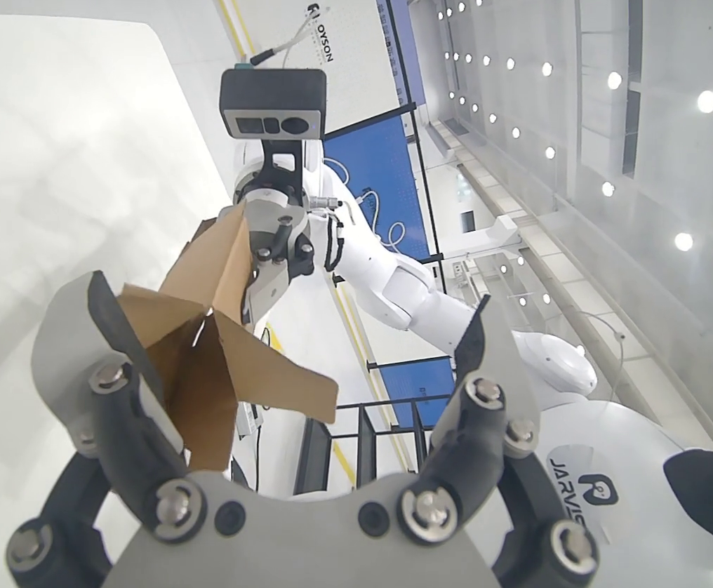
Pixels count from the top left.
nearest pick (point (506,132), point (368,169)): Point (368,169).
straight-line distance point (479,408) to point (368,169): 3.04 m.
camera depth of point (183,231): 0.49 m.
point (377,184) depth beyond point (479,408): 2.90 m.
